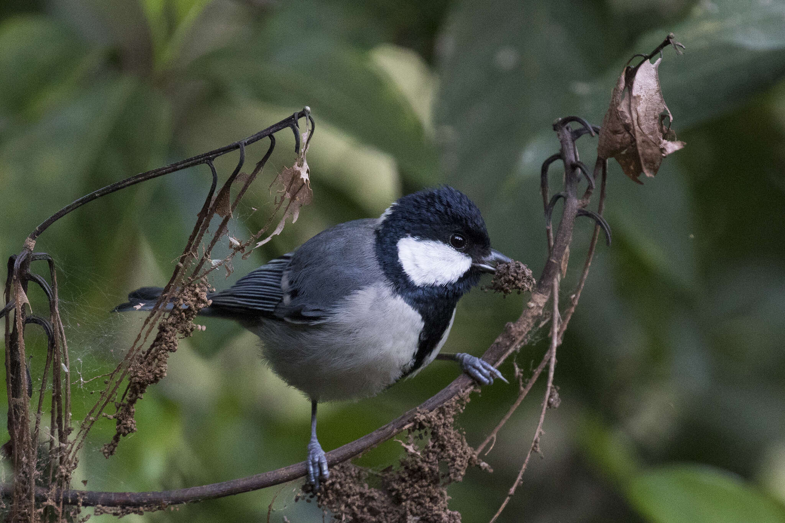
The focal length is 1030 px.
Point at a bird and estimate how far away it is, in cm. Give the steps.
Location: (363, 302)
Edge pixels: (121, 311), (488, 245)
Size in pixels = √((488 - 121)² + (311 - 245)²) = 373 px
Physical size ≈ 11.8 cm
Depth = focal length × physical size / size in pixels = 1030 × 11.8 / 373 = 32.6 cm
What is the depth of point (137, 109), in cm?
39.4
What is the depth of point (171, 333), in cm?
24.1
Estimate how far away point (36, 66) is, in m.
0.393
